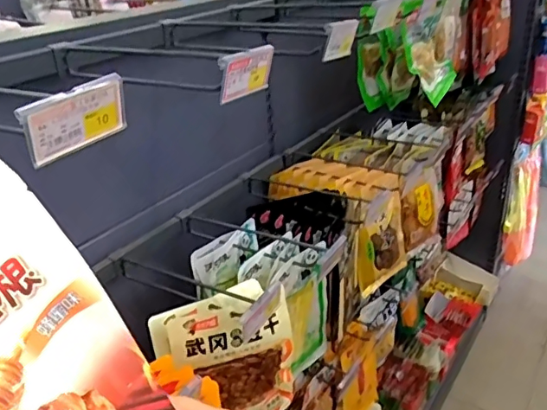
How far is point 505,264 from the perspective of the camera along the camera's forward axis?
1.93m

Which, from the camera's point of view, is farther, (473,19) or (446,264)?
(446,264)

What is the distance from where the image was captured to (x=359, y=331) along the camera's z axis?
3.739ft

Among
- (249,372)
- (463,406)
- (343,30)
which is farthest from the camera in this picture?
(463,406)

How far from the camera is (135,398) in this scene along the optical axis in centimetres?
28.7

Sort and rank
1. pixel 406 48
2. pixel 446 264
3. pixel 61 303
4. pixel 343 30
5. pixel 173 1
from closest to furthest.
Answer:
1. pixel 61 303
2. pixel 343 30
3. pixel 406 48
4. pixel 173 1
5. pixel 446 264

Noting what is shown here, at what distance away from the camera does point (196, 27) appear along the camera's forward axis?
2.484ft

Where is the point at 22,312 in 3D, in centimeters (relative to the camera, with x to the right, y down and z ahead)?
(-12.4, 5.3, 25.7)

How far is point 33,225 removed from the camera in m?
0.27

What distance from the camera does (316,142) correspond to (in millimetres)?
1229

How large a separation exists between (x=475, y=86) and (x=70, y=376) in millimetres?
1304

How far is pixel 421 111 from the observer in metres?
1.39

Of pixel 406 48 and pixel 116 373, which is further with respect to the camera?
pixel 406 48

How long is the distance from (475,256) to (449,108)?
29.52 inches

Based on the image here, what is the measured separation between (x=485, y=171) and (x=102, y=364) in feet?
4.89

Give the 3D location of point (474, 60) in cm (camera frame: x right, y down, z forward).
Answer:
(50.1, -36.1, 130.0)

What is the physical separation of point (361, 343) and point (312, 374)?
12.2 cm

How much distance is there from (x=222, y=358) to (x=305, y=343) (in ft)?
0.79

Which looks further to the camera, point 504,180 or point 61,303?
point 504,180

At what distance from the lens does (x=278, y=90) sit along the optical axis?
109.0cm

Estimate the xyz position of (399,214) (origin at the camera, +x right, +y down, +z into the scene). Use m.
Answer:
(0.271, 0.021, 1.124)

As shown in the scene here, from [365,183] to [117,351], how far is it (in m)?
0.80

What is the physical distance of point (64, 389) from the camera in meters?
0.26
